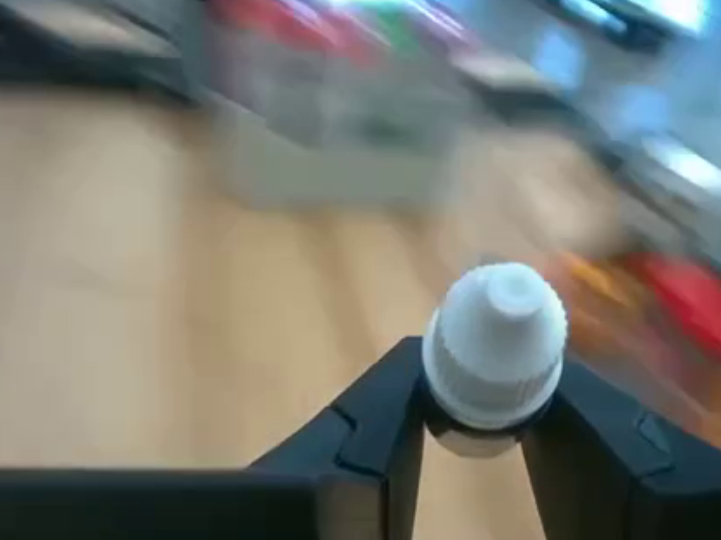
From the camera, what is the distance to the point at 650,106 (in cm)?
301.8

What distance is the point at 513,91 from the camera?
638 mm

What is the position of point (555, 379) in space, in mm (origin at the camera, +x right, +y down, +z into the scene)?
(28, 16, 79)

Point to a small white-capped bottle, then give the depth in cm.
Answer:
(492, 363), 7.5 cm

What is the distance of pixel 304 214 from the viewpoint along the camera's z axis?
426 mm

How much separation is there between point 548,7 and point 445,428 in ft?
14.913

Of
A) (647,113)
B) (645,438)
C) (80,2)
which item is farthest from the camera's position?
(647,113)

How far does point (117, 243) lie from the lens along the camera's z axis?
0.375m

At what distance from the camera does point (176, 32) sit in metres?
0.589

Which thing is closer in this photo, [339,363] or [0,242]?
[339,363]

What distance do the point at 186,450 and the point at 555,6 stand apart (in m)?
4.452

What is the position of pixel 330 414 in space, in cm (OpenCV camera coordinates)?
(-0.4, 1.9, 7.4)

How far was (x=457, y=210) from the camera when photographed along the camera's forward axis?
1.517 feet

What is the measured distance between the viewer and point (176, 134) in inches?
18.88

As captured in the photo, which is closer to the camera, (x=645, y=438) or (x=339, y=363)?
(x=645, y=438)

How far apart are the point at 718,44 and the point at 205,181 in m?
4.050

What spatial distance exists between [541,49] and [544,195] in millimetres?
3173

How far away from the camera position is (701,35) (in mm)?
3435
